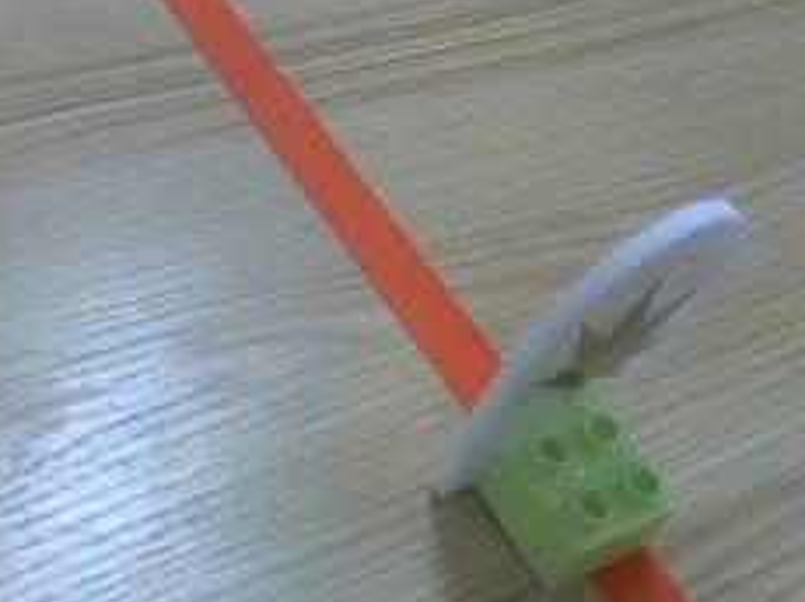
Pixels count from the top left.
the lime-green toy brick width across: 0.036 m
